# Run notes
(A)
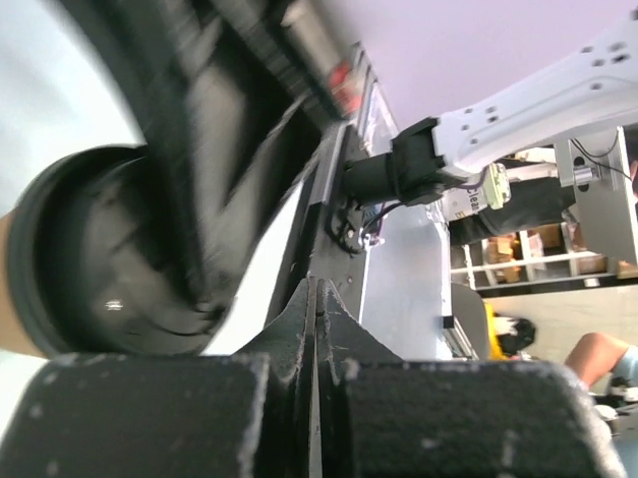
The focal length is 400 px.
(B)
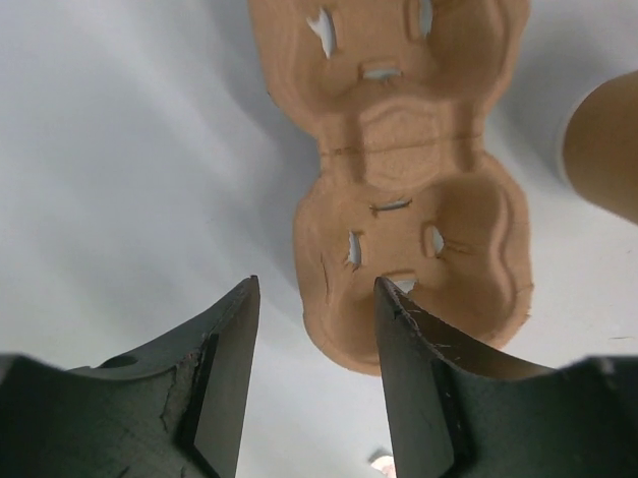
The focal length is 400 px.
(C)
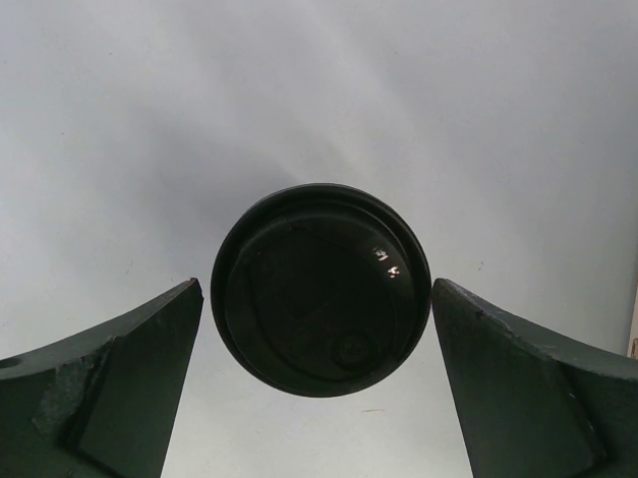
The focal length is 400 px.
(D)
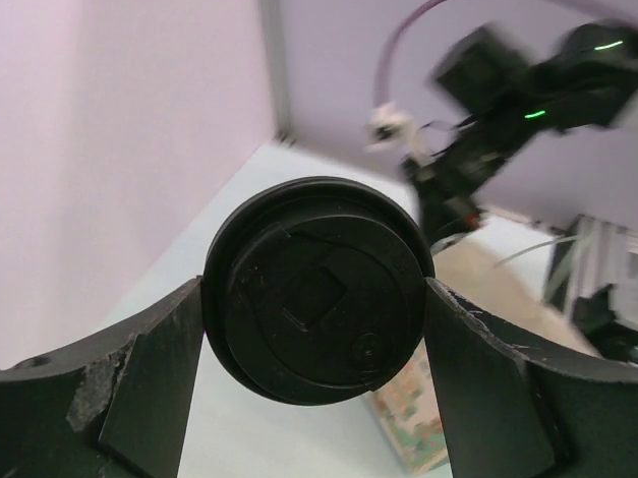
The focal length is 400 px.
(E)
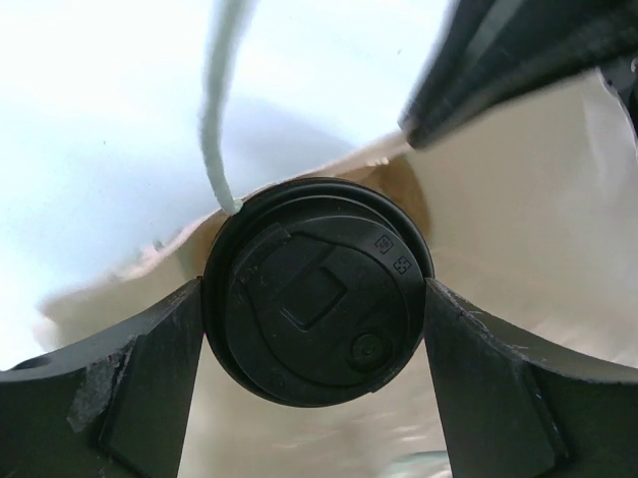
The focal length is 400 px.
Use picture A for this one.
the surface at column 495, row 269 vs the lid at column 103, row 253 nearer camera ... the lid at column 103, row 253
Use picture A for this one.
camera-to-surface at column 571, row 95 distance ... 33.5 cm
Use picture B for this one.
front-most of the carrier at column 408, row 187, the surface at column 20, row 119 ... the carrier at column 408, row 187
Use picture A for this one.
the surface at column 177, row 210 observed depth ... 13.5 cm
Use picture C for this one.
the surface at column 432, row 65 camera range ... 21.6 cm
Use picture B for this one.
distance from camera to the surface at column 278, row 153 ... 19.9 cm
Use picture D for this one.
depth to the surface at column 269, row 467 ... 55.4 cm
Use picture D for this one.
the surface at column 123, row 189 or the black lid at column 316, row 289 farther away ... the surface at column 123, row 189
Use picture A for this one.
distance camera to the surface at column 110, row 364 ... 3.5 cm
